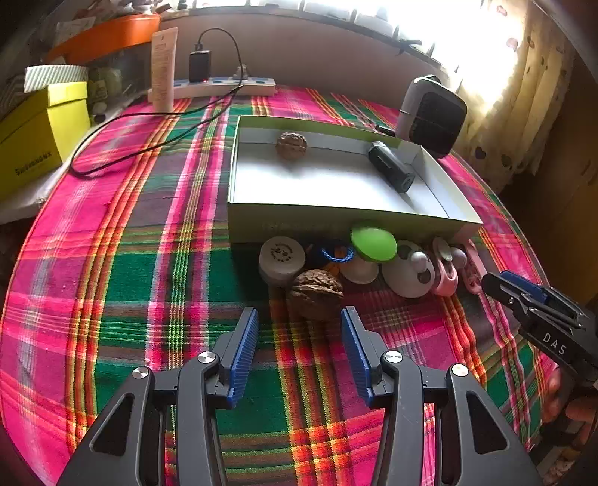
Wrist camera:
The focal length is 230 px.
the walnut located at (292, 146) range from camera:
20.8 cm.
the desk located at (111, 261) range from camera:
12.5 cm.
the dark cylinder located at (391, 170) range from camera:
22.6 cm.
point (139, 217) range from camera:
15.1 cm.
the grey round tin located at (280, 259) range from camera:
13.3 cm.
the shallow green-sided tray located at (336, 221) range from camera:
14.7 cm.
